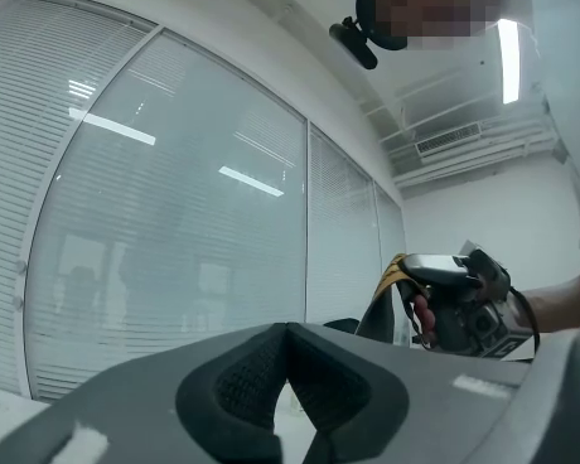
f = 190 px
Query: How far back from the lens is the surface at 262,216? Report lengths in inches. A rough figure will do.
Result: The surface at 262,216 sits about 33 inches away.
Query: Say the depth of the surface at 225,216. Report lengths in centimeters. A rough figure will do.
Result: Depth: 71 centimeters.
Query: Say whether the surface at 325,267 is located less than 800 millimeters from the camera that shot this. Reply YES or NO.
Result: NO
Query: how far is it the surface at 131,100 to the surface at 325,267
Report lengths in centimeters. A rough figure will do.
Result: Best guess: 120 centimeters.
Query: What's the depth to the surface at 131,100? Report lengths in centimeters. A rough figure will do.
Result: About 48 centimeters.
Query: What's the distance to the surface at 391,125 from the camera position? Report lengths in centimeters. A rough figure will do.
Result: Somewhere near 227 centimeters.
